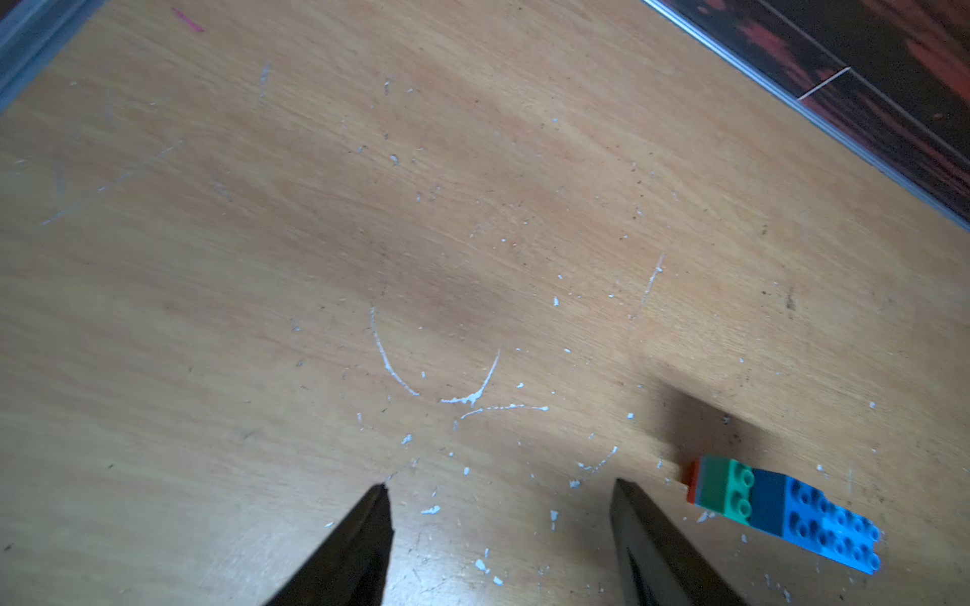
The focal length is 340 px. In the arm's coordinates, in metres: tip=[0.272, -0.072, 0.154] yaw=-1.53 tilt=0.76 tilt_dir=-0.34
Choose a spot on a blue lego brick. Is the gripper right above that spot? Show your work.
Blue lego brick: pixel (782, 511)
Spot straight below the gripper: (423, 433)
Error right in the image ≈ 0.206 m
Error up in the image ≈ -0.042 m
Image right, in the arm's axes = (cos(yaw), sin(yaw)) = (cos(-1.53), sin(-1.53)) = (0.041, -0.999)
Image up, in the arm's axes = (-sin(yaw), cos(yaw)) = (0.999, 0.041)
Move = error right · image right + error up · image up = 0.206 · (0.041, -0.999) + (-0.042) · (0.999, 0.041) = (-0.034, -0.208) m
Target = tip + move = (0.272, -0.072) + (-0.034, -0.208) = (0.238, -0.280) m
Length of the move = √((-0.034)² + (-0.208)²) = 0.211 m
Lined up (within 0.02 m)? 0.211 ≥ 0.02, so no
